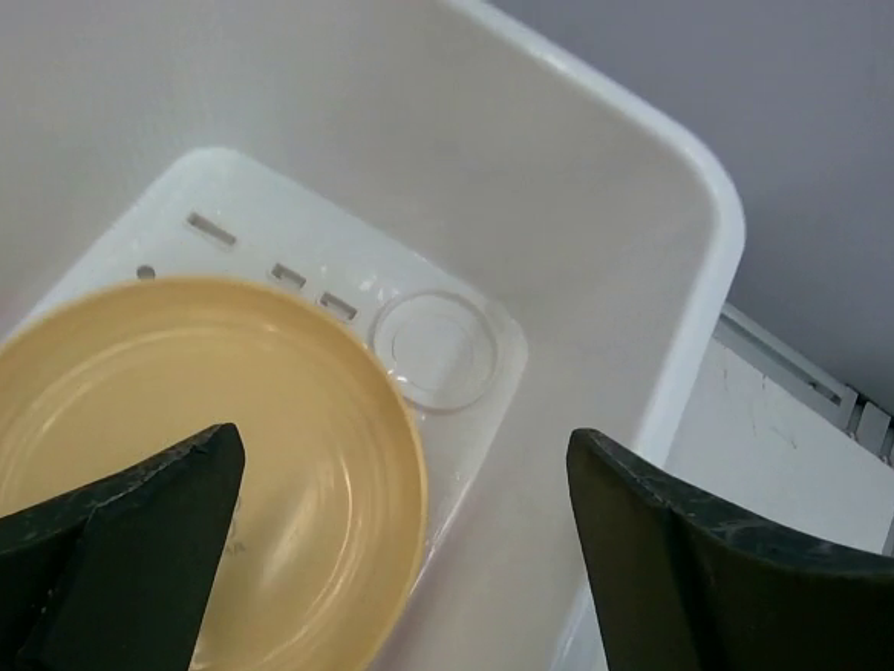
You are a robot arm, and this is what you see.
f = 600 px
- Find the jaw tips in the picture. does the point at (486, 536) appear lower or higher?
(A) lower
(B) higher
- (A) lower
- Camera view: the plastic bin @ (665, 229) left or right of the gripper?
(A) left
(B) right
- (B) right
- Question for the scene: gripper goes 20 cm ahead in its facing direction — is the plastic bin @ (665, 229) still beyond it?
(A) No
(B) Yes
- (A) No
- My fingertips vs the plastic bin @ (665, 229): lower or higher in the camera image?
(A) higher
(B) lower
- (B) lower
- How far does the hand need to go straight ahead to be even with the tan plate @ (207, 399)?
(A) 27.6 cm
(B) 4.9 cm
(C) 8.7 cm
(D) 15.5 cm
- (C) 8.7 cm
